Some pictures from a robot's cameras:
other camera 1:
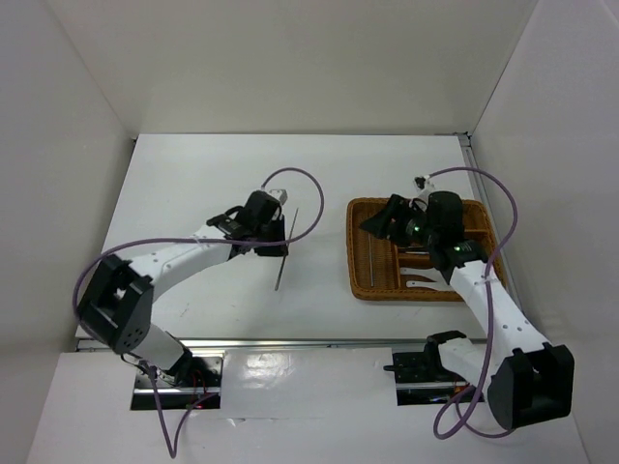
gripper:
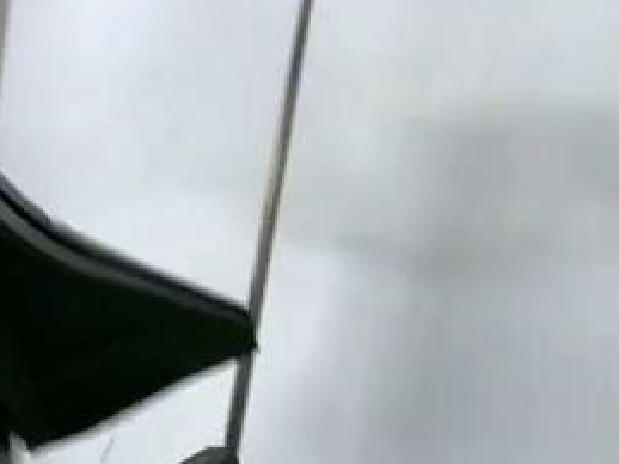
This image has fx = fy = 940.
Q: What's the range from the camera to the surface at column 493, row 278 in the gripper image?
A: 37.2 cm.
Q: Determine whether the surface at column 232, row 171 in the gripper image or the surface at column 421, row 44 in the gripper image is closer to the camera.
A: The surface at column 421, row 44 in the gripper image.
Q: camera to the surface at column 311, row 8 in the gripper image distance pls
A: 49.1 cm.
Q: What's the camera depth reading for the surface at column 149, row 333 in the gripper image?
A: 33.6 cm.
